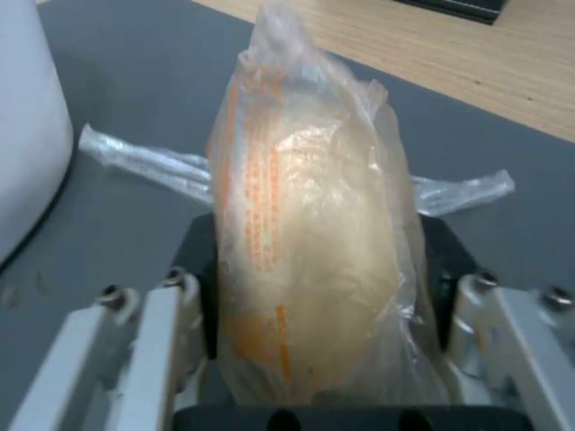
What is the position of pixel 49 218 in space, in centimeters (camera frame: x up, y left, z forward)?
(-0.2, 12.1, 14.5)

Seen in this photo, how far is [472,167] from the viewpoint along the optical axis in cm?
14.8

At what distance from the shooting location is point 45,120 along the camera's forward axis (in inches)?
6.13

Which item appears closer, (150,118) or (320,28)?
(150,118)

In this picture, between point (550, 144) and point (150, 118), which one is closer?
point (550, 144)

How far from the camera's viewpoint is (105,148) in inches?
6.62

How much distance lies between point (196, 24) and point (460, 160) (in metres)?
0.239

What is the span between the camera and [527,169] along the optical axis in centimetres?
14.6

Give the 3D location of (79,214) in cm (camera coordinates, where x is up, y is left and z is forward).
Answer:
(0.0, 10.5, 14.4)

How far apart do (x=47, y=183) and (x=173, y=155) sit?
6.5cm

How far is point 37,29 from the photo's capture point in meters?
0.155

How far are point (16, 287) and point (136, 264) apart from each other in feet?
0.164

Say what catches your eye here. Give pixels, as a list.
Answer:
- clear bag [312, 239]

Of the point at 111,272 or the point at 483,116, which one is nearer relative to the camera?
the point at 111,272

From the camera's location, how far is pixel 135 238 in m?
0.134

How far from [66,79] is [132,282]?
17.8 centimetres

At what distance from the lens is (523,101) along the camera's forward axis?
181 millimetres

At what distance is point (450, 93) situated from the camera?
0.191 meters
